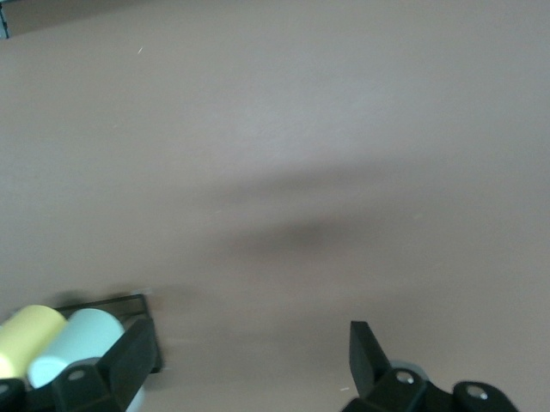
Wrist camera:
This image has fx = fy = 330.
[request] How far back from the lens is the surface at [377, 179]? Answer in a sentence.
[reply] The range from the camera to the surface at [377, 179] is 46.7 cm.
[request] Say how far the surface at [81, 39] is from the surface at [377, 179]. Answer in a sentence.
[reply] The direct distance between the surface at [81, 39] and the surface at [377, 179] works out to 45.6 cm.
[request] Say the depth of the surface at [100, 137]. Answer in a sentence.
[reply] From the look of it, the surface at [100, 137] is 47.9 cm from the camera.
[request] Need depth of the surface at [3, 118] from the camera. Answer in a sentence.
[reply] The surface at [3, 118] sits 48.2 cm from the camera.
[request] If I drew a straight line from the surface at [3, 118] to the surface at [100, 137], how long would it be? Answer in a sentence.
[reply] The segment joining the surface at [3, 118] and the surface at [100, 137] has a length of 14.7 cm.
[request] quick q: the surface at [296, 381] farther from cam than the surface at [374, 34]? Write 1 for yes and 0 for no.
[reply] 1
